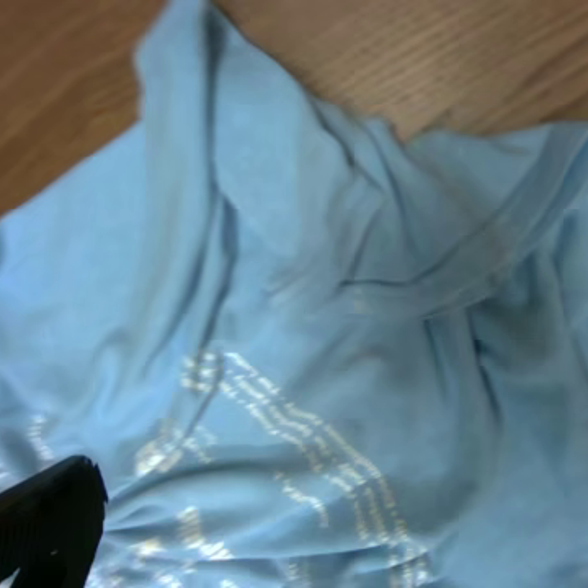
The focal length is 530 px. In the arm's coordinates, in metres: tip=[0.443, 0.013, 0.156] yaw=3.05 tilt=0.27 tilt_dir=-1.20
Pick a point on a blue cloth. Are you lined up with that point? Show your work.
Blue cloth: pixel (351, 332)
Going straight down, the gripper lands at: (393, 303)
Gap right in the image: about -0.021 m
Gap up in the image: about -0.015 m
Image right, in the arm's axes = (cos(yaw), sin(yaw)) = (cos(3.05), sin(3.05)) = (-0.996, 0.091)
Image up, in the arm's axes = (-sin(yaw), cos(yaw)) = (-0.091, -0.996)
Move = gap right * image right + gap up * image up = -0.021 * (-0.996, 0.091) + (-0.015) * (-0.091, -0.996) = (0.022, 0.013) m
New position = tip + move = (0.443, 0.013) + (0.022, 0.013) = (0.465, 0.026) m
Length of the move = sqrt(0.022^2 + 0.013^2) = 0.026 m
Lined up (within 0.02 m)? 0.026 >= 0.02, so no
